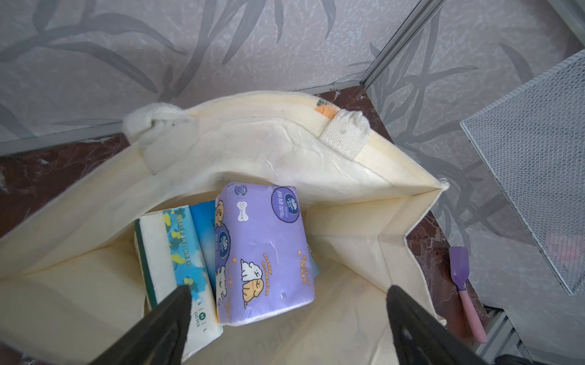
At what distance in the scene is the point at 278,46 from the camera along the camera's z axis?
42.7 cm

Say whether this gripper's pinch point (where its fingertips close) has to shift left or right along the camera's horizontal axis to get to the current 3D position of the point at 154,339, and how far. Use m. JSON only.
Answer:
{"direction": "left", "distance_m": 0.047}

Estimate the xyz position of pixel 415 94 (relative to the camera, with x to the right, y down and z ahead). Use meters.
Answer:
(0.353, -0.234, 0.585)

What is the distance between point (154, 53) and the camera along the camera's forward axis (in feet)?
1.075

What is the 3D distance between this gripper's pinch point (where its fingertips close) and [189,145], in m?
0.116

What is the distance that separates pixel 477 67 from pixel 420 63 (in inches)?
5.08

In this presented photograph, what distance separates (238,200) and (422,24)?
619 mm

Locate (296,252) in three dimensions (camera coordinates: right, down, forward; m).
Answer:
(0.006, 0.078, 0.242)

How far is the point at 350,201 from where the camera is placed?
259 millimetres

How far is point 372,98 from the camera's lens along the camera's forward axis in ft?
2.317

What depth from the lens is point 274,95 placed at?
0.531 ft

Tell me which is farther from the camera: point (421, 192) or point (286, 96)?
point (421, 192)

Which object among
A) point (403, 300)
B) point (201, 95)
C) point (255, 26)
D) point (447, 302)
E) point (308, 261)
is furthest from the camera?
point (447, 302)

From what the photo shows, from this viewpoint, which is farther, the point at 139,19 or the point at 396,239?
the point at 139,19

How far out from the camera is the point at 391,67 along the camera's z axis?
61.5cm

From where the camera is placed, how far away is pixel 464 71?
0.476 meters

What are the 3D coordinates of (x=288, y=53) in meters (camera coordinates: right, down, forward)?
(-0.006, -0.267, 0.456)

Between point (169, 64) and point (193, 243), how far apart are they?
0.299 m

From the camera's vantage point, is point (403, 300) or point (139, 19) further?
point (139, 19)

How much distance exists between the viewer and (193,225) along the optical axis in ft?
0.818

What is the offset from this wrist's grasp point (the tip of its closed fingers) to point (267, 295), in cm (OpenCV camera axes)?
(-2.3, 5.5, 10.7)

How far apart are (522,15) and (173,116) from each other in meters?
0.619

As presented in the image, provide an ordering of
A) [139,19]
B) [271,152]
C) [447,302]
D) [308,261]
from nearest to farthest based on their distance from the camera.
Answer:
[271,152] < [308,261] < [139,19] < [447,302]

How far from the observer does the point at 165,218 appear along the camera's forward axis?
0.233 m

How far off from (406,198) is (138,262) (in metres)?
0.287

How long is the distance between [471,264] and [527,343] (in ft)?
0.669

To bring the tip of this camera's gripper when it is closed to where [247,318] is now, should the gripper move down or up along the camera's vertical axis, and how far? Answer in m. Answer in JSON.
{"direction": "down", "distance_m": 0.067}
